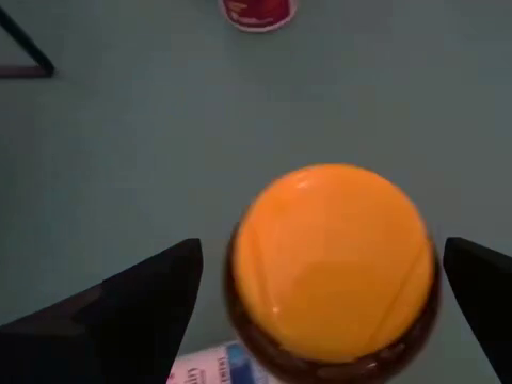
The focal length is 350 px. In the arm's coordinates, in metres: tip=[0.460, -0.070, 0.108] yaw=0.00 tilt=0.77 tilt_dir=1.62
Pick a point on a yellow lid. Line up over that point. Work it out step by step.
Yellow lid: at (329, 256)
Where the gripper would land: (325, 255)
Error right in the image ≈ 0.000 m
Error up in the image ≈ -0.008 m
Image right, in the arm's axes = (cos(yaw), sin(yaw)) = (cos(0.00), sin(0.00)) = (1.000, 0.000)
Image up, in the arm's axes = (-sin(yaw), cos(yaw)) = (0.000, 1.000)
Move = error right * image right + error up * image up = 0.000 * (1.000, 0.000) + (-0.008) * (0.000, 1.000) = (0.000, -0.008) m
Goal = tip + move = (0.460, -0.070) + (0.000, -0.008) = (0.460, -0.078) m
Length of the move = sqrt(0.000^2 + (-0.008)^2) = 0.008 m
Already lined up (within 0.02 m)? 0.008 < 0.02, so yes
